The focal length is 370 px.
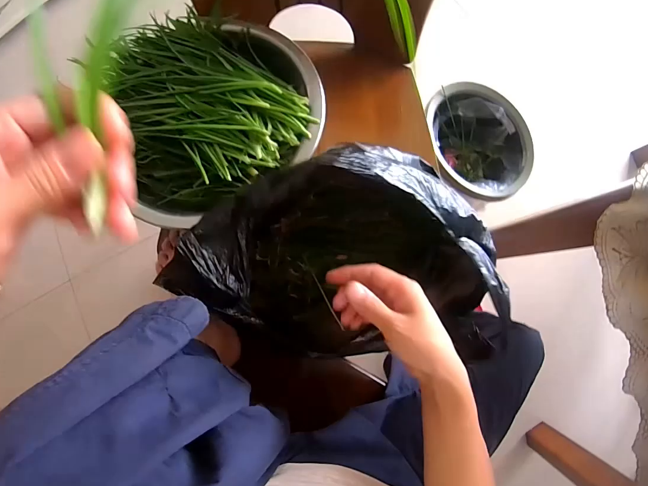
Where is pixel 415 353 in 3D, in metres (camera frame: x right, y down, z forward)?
(0.078, 0.090, 0.286)

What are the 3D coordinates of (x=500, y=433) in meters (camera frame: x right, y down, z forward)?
(0.268, 0.262, 0.429)

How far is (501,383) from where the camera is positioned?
1.460 ft

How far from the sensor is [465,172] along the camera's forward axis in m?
0.88

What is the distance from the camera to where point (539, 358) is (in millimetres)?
474

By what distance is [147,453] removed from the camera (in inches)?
6.50

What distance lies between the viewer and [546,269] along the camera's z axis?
1.03m

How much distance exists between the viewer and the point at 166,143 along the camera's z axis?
1.433ft

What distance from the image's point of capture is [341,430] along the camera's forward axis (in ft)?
1.30

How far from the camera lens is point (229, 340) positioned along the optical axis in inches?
18.37

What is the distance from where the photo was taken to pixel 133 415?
7.53 inches

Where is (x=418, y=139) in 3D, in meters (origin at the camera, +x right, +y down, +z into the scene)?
(0.153, -0.161, 0.546)
